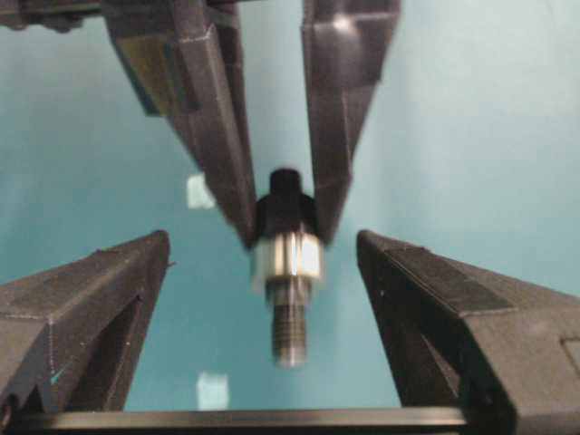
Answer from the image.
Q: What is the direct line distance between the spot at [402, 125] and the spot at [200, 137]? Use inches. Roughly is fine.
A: 6
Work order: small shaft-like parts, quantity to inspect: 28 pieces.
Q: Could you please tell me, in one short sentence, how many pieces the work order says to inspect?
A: The work order says to inspect 28 pieces.
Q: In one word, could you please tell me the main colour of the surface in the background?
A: Teal
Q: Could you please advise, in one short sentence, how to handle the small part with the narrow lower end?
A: Please grip it gently and avoid knocking its narrow end.
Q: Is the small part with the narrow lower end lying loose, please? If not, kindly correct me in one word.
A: Held
